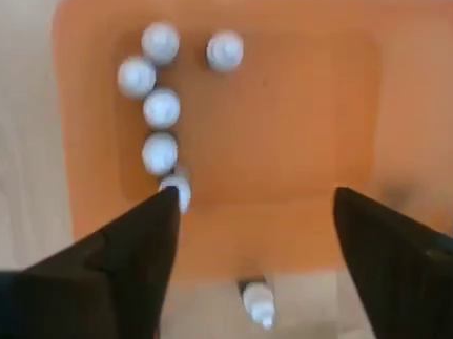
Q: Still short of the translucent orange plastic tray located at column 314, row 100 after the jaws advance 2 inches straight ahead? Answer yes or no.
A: yes
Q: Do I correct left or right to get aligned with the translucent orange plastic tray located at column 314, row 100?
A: right
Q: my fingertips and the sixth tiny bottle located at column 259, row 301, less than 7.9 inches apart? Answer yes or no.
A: yes
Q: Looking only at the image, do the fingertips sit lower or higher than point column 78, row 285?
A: higher
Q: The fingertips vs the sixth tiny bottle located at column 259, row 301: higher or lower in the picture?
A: higher
